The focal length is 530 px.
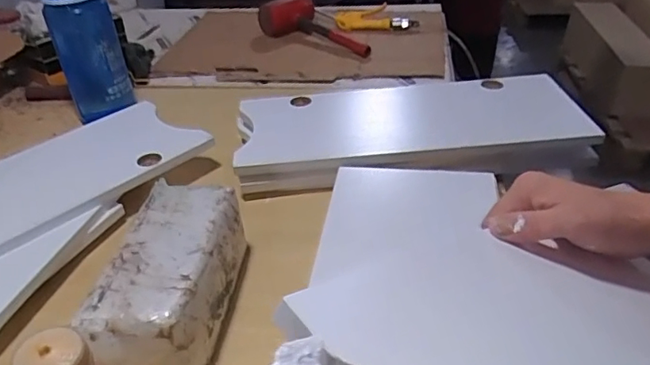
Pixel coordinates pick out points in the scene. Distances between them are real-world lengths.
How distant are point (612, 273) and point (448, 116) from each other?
523 mm

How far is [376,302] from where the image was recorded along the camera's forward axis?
0.647m

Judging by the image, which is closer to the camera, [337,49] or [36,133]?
[36,133]

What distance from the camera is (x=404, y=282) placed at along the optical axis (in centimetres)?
65.7

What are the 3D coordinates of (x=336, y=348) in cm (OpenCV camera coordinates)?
(1.4, 19.6, 62.4)

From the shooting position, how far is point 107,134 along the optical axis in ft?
2.693

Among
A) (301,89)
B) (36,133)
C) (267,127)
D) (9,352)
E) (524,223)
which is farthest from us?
(301,89)

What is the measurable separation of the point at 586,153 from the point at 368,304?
1.309 ft

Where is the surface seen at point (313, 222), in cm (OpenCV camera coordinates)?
(-1.7, 5.6, 74.0)

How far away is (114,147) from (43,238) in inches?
8.92

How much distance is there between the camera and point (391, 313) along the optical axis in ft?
2.122

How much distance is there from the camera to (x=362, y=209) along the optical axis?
671 mm

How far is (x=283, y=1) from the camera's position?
4.472 feet

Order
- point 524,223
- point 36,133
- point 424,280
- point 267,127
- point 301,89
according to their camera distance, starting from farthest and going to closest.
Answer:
point 301,89 > point 36,133 > point 267,127 > point 424,280 > point 524,223

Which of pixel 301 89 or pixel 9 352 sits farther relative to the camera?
pixel 301 89

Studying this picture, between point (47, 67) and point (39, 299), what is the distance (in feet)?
2.277

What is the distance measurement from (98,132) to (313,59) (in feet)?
1.853

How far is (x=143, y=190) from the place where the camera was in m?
0.732

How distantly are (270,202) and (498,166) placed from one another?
1.077 ft

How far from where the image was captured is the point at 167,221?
1.826 feet

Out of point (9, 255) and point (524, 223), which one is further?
point (9, 255)

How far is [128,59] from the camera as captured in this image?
1154mm

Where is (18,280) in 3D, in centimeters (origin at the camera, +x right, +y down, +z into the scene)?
(-35.6, 11.4, 60.7)
